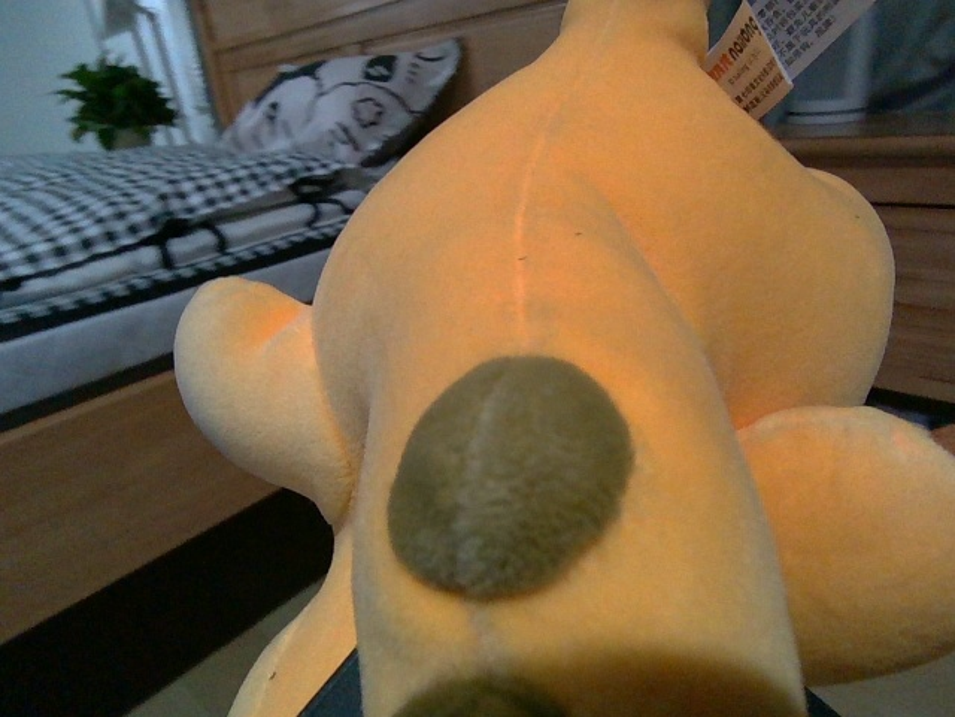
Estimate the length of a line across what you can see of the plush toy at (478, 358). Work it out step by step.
Physical size ≈ 14.2 cm
Edges: (176, 358), (879, 358)
Size in pixels = 879 - 176 = 703 px
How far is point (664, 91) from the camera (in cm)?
10.4
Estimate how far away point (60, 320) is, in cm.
56.0
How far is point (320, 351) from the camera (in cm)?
11.0
